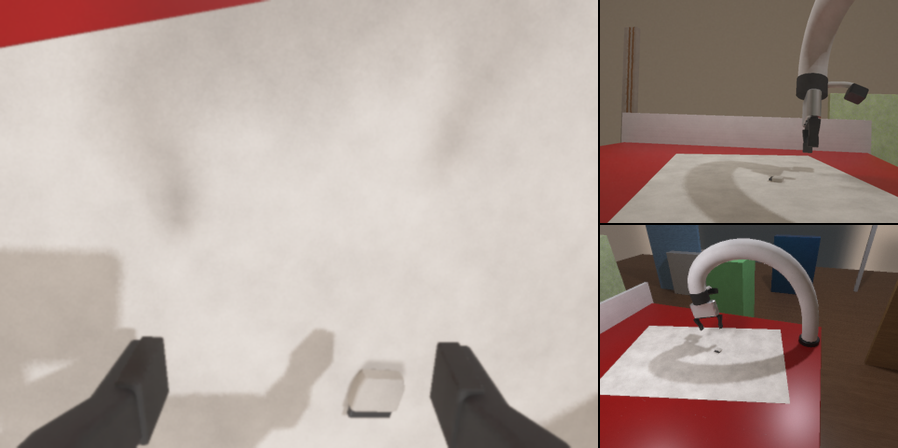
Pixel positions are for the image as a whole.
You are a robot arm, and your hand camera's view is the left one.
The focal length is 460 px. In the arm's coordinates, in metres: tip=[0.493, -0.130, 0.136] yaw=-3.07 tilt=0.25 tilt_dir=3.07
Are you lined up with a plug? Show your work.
Plug: at (375, 393)
Spot straight below the gripper: (267, 277)
Gap right in the image ~ 0.051 m
Gap up in the image ~ -0.067 m
Image right, in the arm's axes = (cos(yaw), sin(yaw)) = (cos(-3.07), sin(-3.07)) = (-0.997, -0.072)
Image up, in the arm's axes = (-sin(yaw), cos(yaw)) = (0.072, -0.997)
Move = gap right * image right + gap up * image up = 0.051 * (-0.997, -0.072) + (-0.067) * (0.072, -0.997) = (-0.056, 0.063) m
Goal = tip + move = (0.493, -0.130) + (-0.056, 0.063) = (0.437, -0.067) m
Length of the move = sqrt((-0.056)**2 + 0.063**2) = 0.084 m
Lined up (within 0.02 m)? 0.084 >= 0.02, so no
